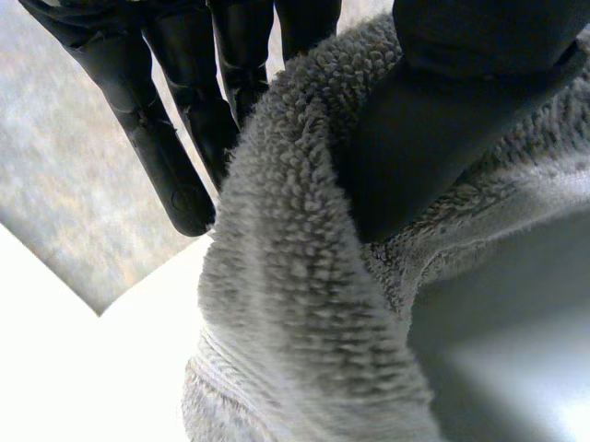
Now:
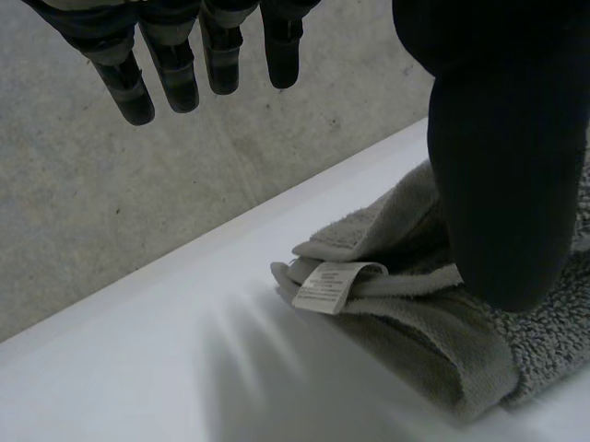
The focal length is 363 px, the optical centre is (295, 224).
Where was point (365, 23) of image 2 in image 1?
out of view
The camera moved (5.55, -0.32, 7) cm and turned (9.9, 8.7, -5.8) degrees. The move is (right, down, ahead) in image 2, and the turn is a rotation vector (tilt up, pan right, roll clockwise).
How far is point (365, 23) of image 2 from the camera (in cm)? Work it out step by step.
Same point in image 1: out of view, so can't triangulate
Depth ≈ 70.4 cm
